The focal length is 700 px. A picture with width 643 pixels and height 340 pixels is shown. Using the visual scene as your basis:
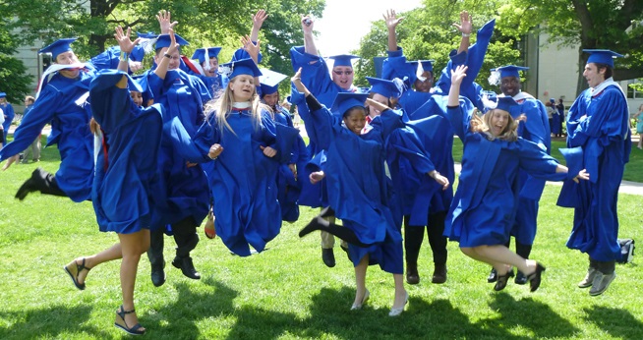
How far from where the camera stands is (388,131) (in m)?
5.79

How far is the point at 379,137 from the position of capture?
5.68 meters

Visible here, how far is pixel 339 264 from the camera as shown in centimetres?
753

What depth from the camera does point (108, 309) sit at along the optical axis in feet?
19.4

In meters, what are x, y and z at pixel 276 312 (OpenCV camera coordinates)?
(-0.38, 1.20, 5.86)

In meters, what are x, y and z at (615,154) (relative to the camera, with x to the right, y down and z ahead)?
(2.57, -0.13, 6.07)

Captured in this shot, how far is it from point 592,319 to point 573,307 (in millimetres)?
339

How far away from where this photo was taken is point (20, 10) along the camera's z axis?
25953 mm

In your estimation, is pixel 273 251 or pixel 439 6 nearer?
pixel 273 251

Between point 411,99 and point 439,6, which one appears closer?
point 411,99

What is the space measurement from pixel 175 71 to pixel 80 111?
3.03ft

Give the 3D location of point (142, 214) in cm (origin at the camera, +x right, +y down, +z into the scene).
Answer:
(-130, 32, 506)

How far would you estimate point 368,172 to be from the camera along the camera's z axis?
5.59 m

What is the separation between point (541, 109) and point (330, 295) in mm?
2613

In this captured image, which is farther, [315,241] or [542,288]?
[315,241]

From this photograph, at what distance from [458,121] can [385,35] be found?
62.2 m

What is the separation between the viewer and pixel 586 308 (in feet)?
19.5

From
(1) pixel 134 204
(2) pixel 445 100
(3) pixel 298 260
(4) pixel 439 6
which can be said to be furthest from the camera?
(4) pixel 439 6

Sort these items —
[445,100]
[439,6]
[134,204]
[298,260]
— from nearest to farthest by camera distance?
[134,204], [445,100], [298,260], [439,6]

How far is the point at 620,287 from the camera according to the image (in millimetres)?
6504

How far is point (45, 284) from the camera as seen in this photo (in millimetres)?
6812

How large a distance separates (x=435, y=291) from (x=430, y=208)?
783 millimetres

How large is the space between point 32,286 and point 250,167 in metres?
2.76
